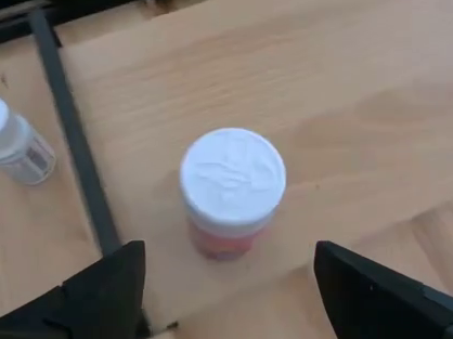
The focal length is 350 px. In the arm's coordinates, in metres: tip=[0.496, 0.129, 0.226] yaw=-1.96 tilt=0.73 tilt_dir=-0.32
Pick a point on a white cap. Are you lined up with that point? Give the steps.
White cap: at (231, 168)
Where the gripper would land if lowered straight down: (229, 285)
Gap right in the picture: about -0.001 m
Gap up in the picture: about 0.033 m
Picture right, in the arm's axes = (cos(yaw), sin(yaw)) = (cos(-1.96), sin(-1.96)) = (-0.379, -0.925)
Picture up, in the arm's axes = (-sin(yaw), cos(yaw)) = (0.925, -0.379)
Move = gap right * picture right + gap up * picture up = -0.001 * (-0.379, -0.925) + 0.033 * (0.925, -0.379) = (0.031, -0.012) m
New position = tip + move = (0.496, 0.129) + (0.031, -0.012) = (0.527, 0.117) m
Distance to move = sqrt(0.031^2 + (-0.012)^2) = 0.033 m
Lined up (within 0.02 m)? 0.033 >= 0.02, so no
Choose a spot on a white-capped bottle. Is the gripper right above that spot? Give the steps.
White-capped bottle: at (0, 133)
Where the gripper would land if lowered straight down: (229, 285)
Gap right in the picture: about -0.185 m
Gap up in the picture: about 0.126 m
Picture right, in the arm's axes = (cos(yaw), sin(yaw)) = (cos(-1.96), sin(-1.96)) = (-0.379, -0.925)
Picture up, in the arm's axes = (-sin(yaw), cos(yaw)) = (0.925, -0.379)
Move = gap right * picture right + gap up * picture up = -0.185 * (-0.379, -0.925) + 0.126 * (0.925, -0.379) = (0.187, 0.123) m
New position = tip + move = (0.496, 0.129) + (0.187, 0.123) = (0.683, 0.252) m
Distance to move = sqrt(0.187^2 + 0.123^2) = 0.224 m
Lined up (within 0.02 m)? 0.224 >= 0.02, so no
